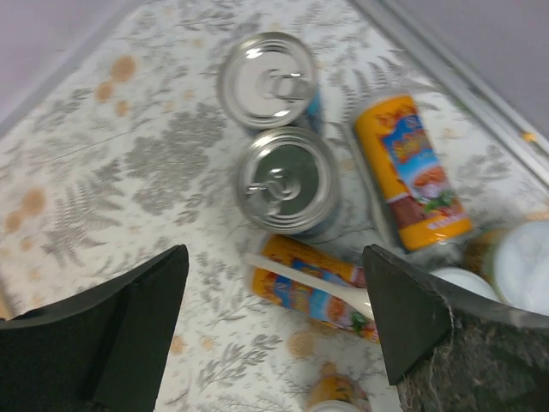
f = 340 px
Operator: how far left or right do the fingers have to go to be in line with the silver-topped can at column 286, row 176
Answer in a sentence.
Robot: The arm's lateral step to align the jaws with the silver-topped can at column 286, row 176 is 0.008m right.
Operator: Along the gripper's forward direction, how far do the fingertips have left to the silver-topped can at column 286, row 176? Answer in a sentence.
Robot: Along where the gripper points, the separation between its tips and the silver-topped can at column 286, row 176 is 0.111m.
